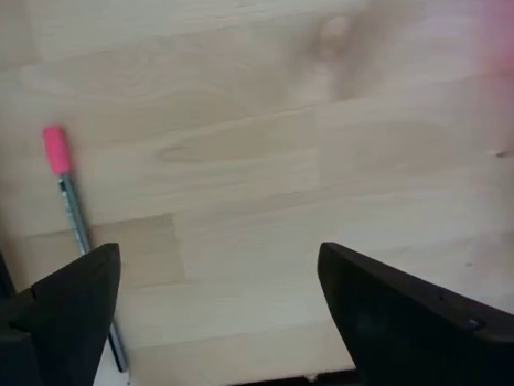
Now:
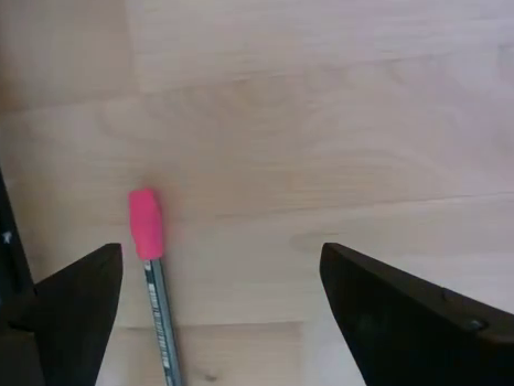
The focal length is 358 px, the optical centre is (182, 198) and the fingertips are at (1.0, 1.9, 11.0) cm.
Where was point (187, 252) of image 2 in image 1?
[88, 168]
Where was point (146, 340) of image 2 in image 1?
[71, 239]
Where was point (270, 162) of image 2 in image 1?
[135, 103]
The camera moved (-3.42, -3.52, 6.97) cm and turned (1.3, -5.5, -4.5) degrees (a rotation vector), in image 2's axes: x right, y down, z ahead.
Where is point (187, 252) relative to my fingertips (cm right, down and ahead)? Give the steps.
Match in image 1: (88, 168)
Lens distortion: small
Corrected for the turn = (88, 168) rotated by (-1.3, 5.5, 4.5) degrees = (126, 171)
Shift in y = 171 - 252 = -81 px
Pixels from centre = 171 - 198 = -27 px
Depth = (focal length * move down - pixels from centre * move ahead) / shift = (358 * (-3.52) - (-27) * 6.97) / (-81) = (-1260.16 - (-188.19)) / (-81) = -1071.97 / (-81) = 13.2 cm
Right of the camera = (x - centre x) * depth / focal length = (187 - 182) * 13.2 / 358 = 0.2 cm
Down from the camera = (y - centre y) * depth / focal length = (252 - 198) * 13.2 / 358 = 2.0 cm
From the fingertips = (right, down, depth) - fingertips = (0.2, 2.0, 13.2) - (1.0, 1.9, 11.0) = (-0.8, 0.1, 2.2) cm
Would closing now pinch that exact spot? no
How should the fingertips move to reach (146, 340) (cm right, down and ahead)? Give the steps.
Match in image 1: (71, 239)
Lens distortion: small
Corrected for the turn = (71, 239) rotated by (-1.3, 5.5, 4.5) degrees = (104, 239)
Shift in y = 239 - 340 = -101 px
Pixels from centre = 239 - 198 = 41 px
Depth = (focal length * move down - pixels from centre * move ahead) / shift = (358 * (-3.52) - 41 * 6.97) / (-101) = (-1260.16 - 285.77) / (-101) = -1545.93 / (-101) = 15.3 cm
Right of the camera = (x - centre x) * depth / focal length = (146 - 182) * 15.3 / 358 = -1.5 cm
Down from the camera = (y - centre y) * depth / focal length = (340 - 198) * 15.3 / 358 = 6.1 cm
From the fingertips = (right, down, depth) - fingertips = (-1.5, 6.1, 15.3) - (1.0, 1.9, 11.0) = (-2.5, 4.2, 4.3) cm
Would closing now pinch that exact spot? no
